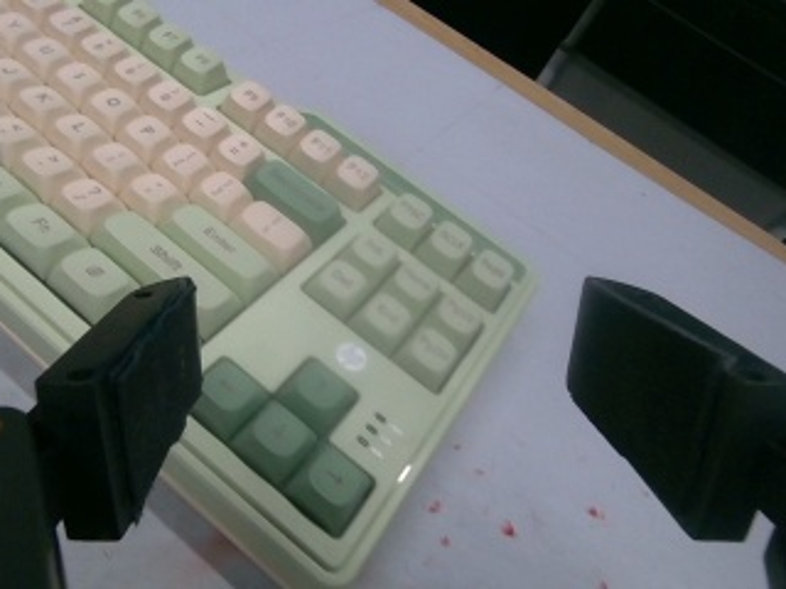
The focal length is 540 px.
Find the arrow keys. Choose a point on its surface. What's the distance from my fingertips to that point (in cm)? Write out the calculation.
Where the fingertips would meet: pixel (384, 335), depth ≈ 11.2 cm
Arrow keys: pixel (283, 430), depth ≈ 14.4 cm
Ahead = object depth - fingertip depth = 14.4 - 11.2 = 3.2 cm
Right of the fingertips ≈ -2.5 cm
Down from the fingertips ≈ 2.8 cm
Straight-line distance = √(ahead² + right² + down²) = √(3.2² + (-2.5)² + 2.8²) = 4.9 cm
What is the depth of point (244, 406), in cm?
14.5
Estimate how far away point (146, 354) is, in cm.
7.7
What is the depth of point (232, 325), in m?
0.166
